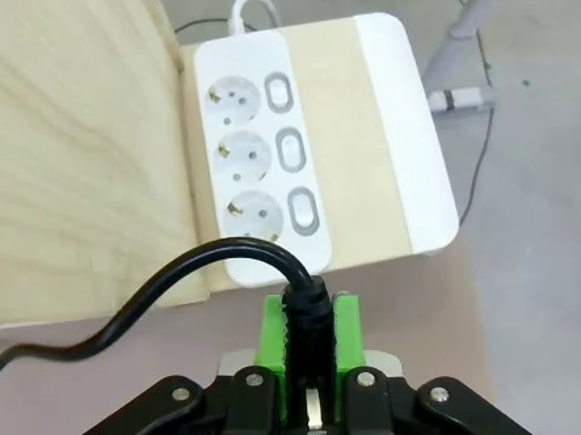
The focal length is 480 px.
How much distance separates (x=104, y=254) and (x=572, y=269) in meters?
1.458

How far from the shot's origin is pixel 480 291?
1.272 metres

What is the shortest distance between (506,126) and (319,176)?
1.222 meters

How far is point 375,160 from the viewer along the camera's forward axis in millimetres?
342

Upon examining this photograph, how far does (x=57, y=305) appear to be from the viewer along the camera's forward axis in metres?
0.109

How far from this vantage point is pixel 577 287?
4.140 ft

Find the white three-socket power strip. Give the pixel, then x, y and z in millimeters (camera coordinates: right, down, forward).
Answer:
(264, 167), at (-17, -32, 306)

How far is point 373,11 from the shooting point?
1.411 meters

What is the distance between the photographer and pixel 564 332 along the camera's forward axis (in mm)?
1242

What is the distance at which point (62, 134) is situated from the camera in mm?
129

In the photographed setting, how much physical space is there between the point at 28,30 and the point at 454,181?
1335 millimetres

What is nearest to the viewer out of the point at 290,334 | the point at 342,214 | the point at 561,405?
the point at 290,334

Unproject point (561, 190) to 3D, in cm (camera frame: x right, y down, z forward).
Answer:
(84.1, -7.6, 131.1)

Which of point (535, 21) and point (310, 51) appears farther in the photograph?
point (535, 21)

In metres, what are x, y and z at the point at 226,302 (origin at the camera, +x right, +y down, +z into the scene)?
(-0.052, 0.068, 0.378)

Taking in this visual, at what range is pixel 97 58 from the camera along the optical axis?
0.549 feet

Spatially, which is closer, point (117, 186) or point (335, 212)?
point (117, 186)

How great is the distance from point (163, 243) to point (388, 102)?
8.18 inches
